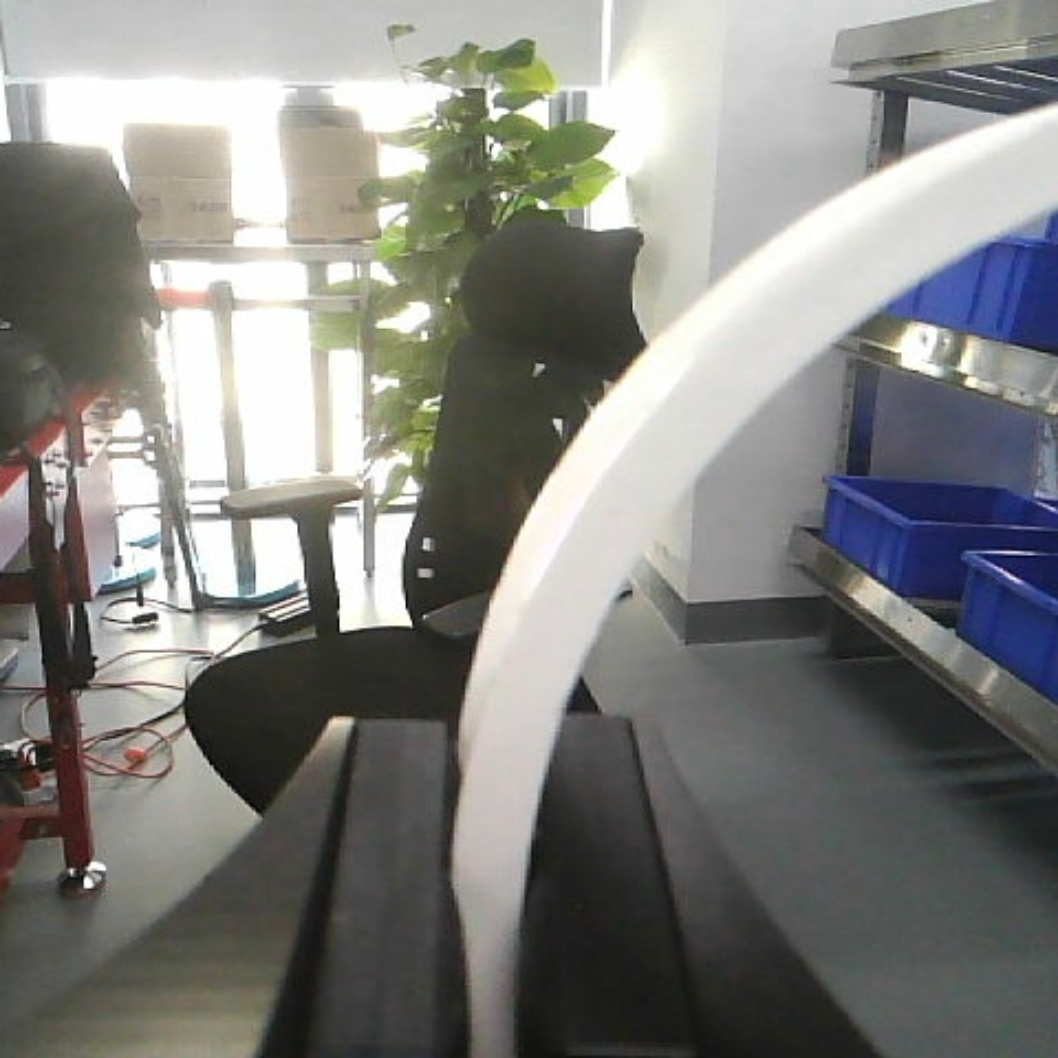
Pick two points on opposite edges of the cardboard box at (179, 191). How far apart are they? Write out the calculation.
Actual size ≈ 26.2 cm
Edge pixels: (179, 126), (179, 239)
Size in pixels = 239 - 126 = 113 px
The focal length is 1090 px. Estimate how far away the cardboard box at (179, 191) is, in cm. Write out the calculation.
Depth = focal length × actual size / size in pixels = 1090 × 26.2 / 113 = 252.7 cm
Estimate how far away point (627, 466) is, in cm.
8.4
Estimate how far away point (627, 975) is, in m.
0.073
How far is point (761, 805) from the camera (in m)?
2.034
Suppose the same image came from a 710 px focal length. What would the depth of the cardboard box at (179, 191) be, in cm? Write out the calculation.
Depth = focal length × actual size / size in pixels = 710 × 26.2 / 113 = 164.6 cm
